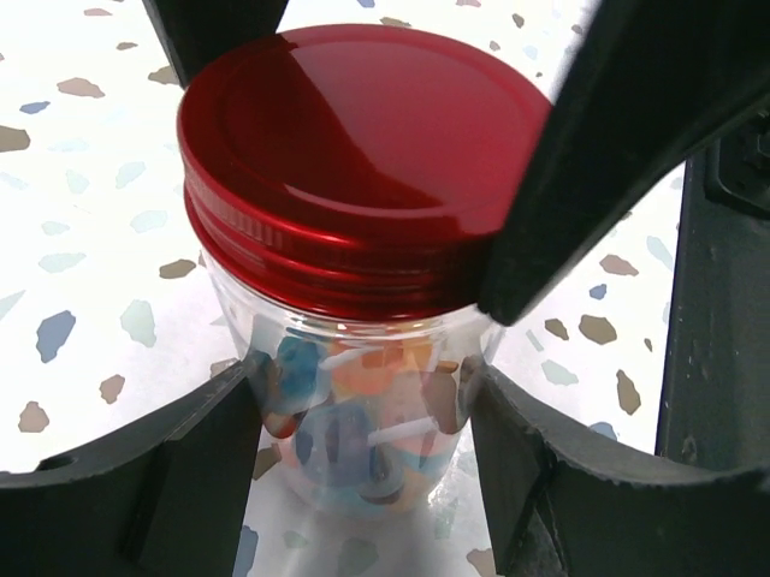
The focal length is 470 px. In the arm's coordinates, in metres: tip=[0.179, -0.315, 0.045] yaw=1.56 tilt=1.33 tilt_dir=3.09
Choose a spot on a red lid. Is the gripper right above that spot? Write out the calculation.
Red lid: at (356, 153)
Going straight down, the gripper lands at: (366, 369)
Offset right in the image ≈ -0.013 m
Offset up in the image ≈ 0.003 m
Image right, in the arm's axes = (cos(yaw), sin(yaw)) = (cos(1.56), sin(1.56)) = (0.011, 1.000)
Image up, in the arm's axes = (-sin(yaw), cos(yaw)) = (-1.000, 0.011)
Move = offset right × image right + offset up × image up = -0.013 × (0.011, 1.000) + 0.003 × (-1.000, 0.011) = (-0.003, -0.013) m
New position = tip + move = (0.179, -0.315) + (-0.003, -0.013) = (0.176, -0.328) m
Distance to move = √((-0.003)² + (-0.013)²) = 0.013 m
Lined up (within 0.02 m)? 0.013 < 0.02, so yes
